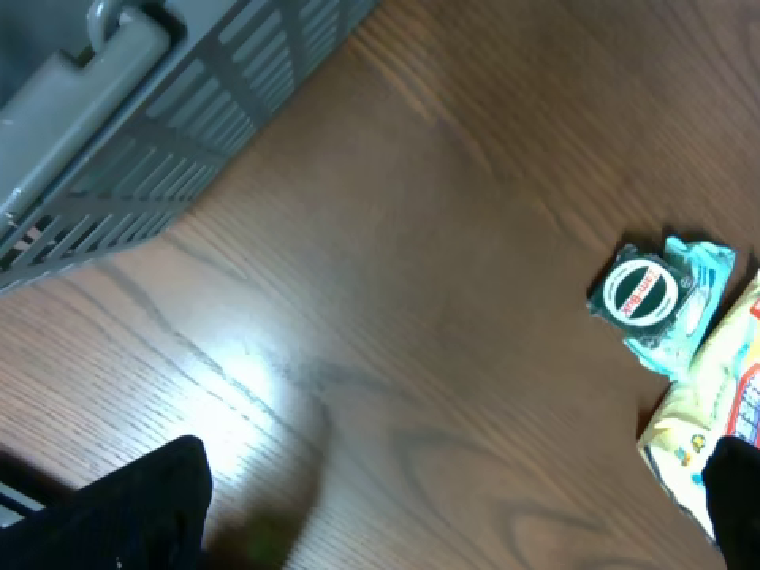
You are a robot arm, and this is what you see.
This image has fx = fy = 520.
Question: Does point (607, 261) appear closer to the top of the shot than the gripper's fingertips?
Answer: Yes.

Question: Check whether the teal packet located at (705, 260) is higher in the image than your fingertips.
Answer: Yes.

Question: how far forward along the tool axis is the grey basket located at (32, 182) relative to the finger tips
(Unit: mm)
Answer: 50 mm.

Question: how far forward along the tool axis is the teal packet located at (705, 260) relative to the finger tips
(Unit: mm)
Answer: 317 mm.

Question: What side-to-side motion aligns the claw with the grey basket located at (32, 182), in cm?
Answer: Left 10.0 cm.

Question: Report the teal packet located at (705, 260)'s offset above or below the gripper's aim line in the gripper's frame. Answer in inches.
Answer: Down 3.7 in.

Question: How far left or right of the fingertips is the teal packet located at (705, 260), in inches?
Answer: Right 8.2 in.

